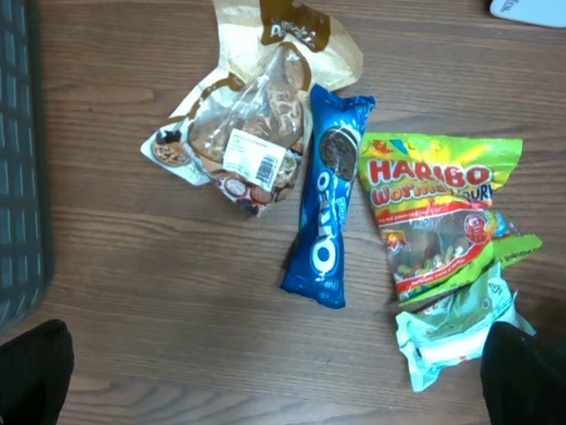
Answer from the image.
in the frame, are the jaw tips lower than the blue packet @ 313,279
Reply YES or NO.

YES

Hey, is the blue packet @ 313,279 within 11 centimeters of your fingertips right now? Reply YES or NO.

NO

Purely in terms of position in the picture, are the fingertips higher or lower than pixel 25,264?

lower

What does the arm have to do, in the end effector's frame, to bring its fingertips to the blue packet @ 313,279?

right: 3.6 centimeters, then down: 14.5 centimeters, then forward: 21.7 centimeters

